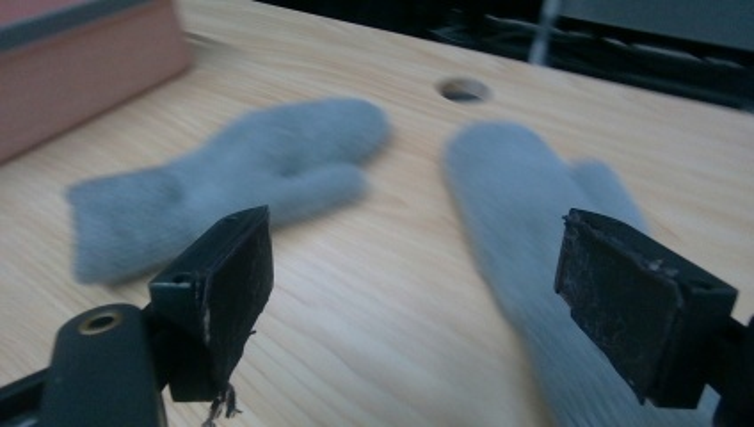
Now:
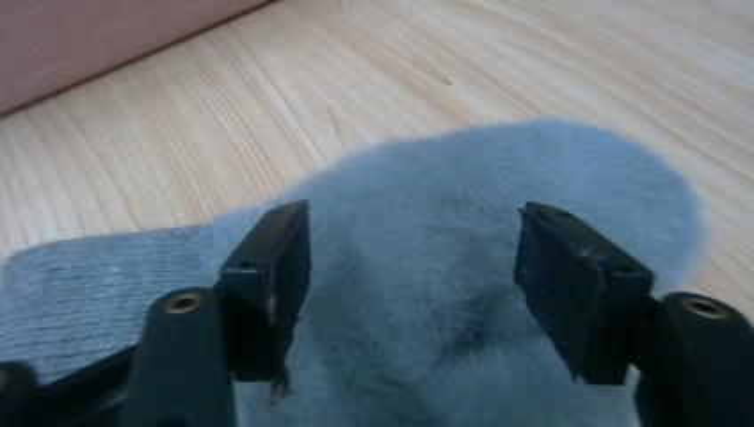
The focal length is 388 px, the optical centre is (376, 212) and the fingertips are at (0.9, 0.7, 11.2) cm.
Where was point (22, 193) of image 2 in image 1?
[34, 193]
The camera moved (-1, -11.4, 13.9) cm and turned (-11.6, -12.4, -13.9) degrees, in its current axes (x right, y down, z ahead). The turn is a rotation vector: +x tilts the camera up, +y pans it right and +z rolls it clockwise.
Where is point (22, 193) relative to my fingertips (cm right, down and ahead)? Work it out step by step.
Match in image 1: (34, 193)
Lens distortion: small
Without the rotation = (34, 193) rotated by (11.6, 12.4, 13.9) degrees = (170, 56)
Shift in x = 170 − 22 = 148 px
Pixels from centre = 170 − 376 = -206 px
Depth = (focal length × move right − pixels from centre × move ahead) / shift = (388 × (-1) − (-206) × 13.9) / 148 = (-388 − (-2863.4)) / 148 = 2475.4 / 148 = 16.7 cm
Right of the camera ≈ -15.4 cm
Down from the camera ≈ -0.9 cm
From the fingertips = (right, down, depth) − fingertips = (-15.4, -0.9, 16.7) − (0.9, 0.7, 11.2) = (-16.3, -1.6, 5.5) cm
Would closing now pinch that exact spot? no
